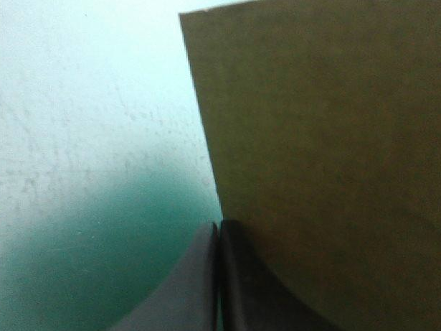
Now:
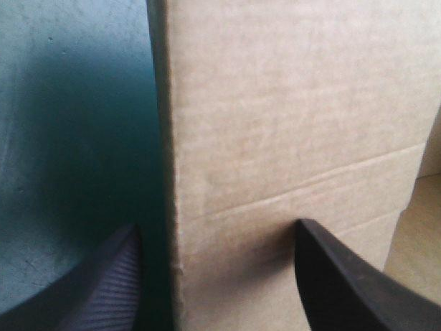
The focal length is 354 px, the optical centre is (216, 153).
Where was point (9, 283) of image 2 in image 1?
out of view
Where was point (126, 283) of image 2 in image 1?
on the gripper
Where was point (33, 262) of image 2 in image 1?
out of view
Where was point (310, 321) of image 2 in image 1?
on the gripper
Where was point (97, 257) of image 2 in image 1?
on the gripper
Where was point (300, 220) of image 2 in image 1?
on the gripper
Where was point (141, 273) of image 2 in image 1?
on the gripper
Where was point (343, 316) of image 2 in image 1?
on the gripper
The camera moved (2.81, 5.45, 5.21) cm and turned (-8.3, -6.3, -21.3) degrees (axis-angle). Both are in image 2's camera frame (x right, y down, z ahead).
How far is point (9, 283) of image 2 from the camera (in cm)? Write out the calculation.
Same point in image 1: out of view, so can't triangulate
Estimated depth ≈ 20.5 cm
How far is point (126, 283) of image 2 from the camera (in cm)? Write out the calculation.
Same point in image 1: it moves with the camera, so can't triangulate
Estimated depth ≈ 10.0 cm
